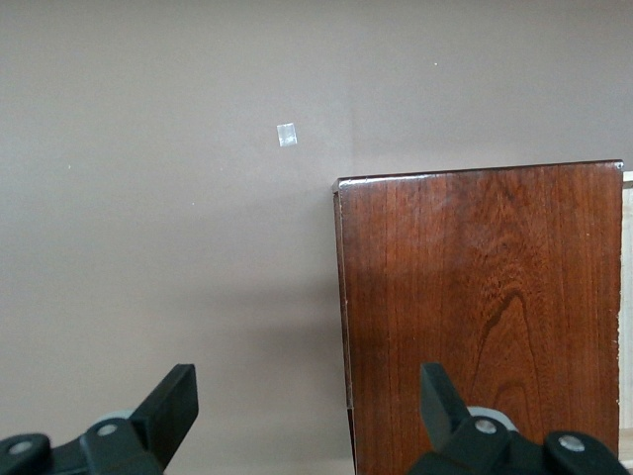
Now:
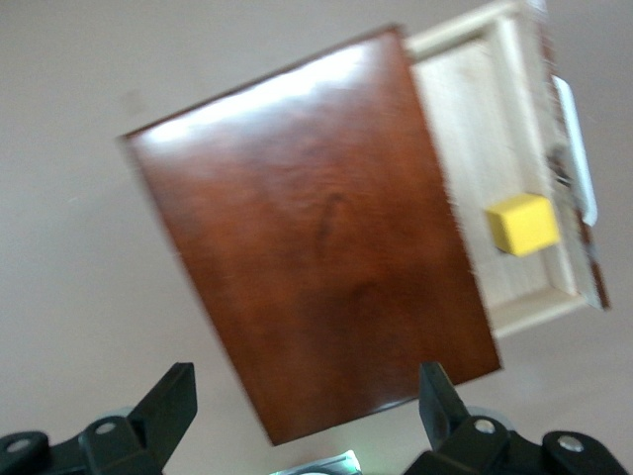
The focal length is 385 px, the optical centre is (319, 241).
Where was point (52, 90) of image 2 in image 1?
[216, 102]
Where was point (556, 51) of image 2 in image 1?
out of view
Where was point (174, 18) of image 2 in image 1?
[352, 75]
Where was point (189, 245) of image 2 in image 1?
[362, 298]
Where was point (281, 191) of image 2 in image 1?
[467, 273]
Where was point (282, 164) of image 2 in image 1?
[477, 249]
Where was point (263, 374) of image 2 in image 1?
[383, 446]
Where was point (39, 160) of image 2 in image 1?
[176, 159]
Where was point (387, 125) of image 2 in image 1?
[583, 242]
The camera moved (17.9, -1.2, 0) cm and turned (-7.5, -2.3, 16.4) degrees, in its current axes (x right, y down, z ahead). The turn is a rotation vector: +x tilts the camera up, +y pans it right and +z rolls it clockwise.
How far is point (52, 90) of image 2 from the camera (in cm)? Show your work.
In image 1: (216, 102)
Lens distortion: small
Corrected for the turn = (216, 102) rotated by (7.5, 2.3, -16.4) degrees = (184, 80)
Disparity in x = 184 - 52 = 132 px
Pixels from centre = 184 - 319 = -135 px
Depth = (focal length × move right - pixels from centre × move ahead) / disparity = (385 × 17.9 - (-135) × 0) / 132 = (6891.5 - 0) / 132 = 6891.5 / 132 = 52.2 cm
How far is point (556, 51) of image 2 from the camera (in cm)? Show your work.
In image 1: out of view, so can't triangulate
Depth by eye ≈ 50.7 cm
